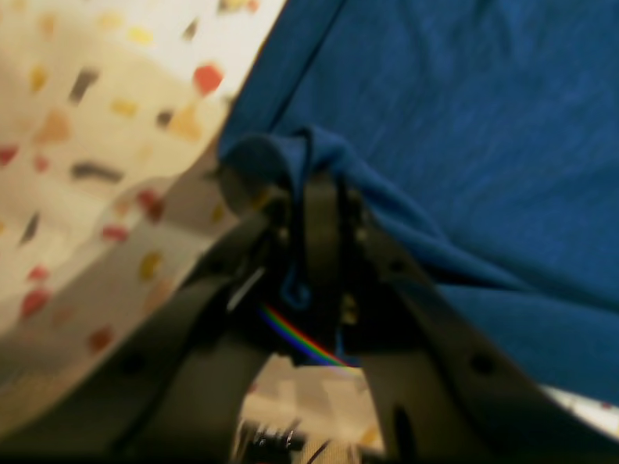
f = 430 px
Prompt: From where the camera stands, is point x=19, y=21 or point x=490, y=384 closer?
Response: point x=490, y=384

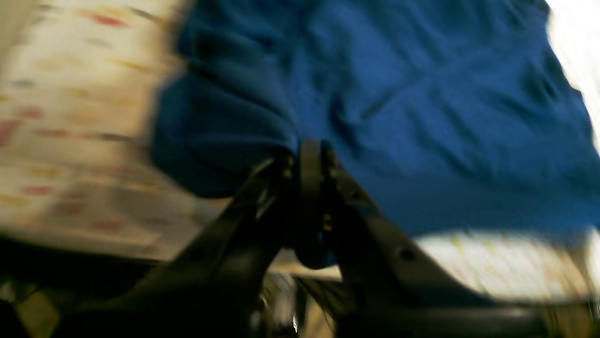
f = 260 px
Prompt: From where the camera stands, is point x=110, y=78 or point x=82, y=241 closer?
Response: point x=82, y=241

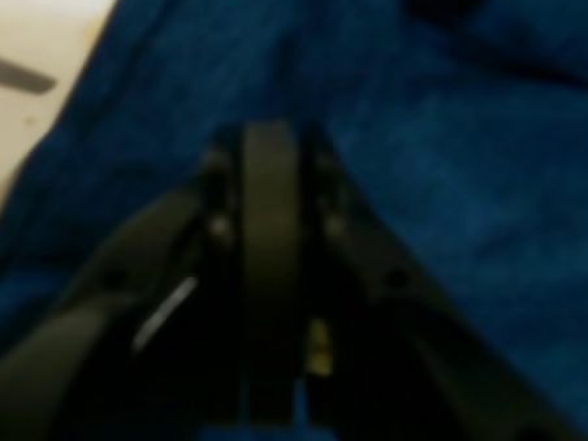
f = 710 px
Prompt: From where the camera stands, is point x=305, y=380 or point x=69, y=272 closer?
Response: point x=305, y=380

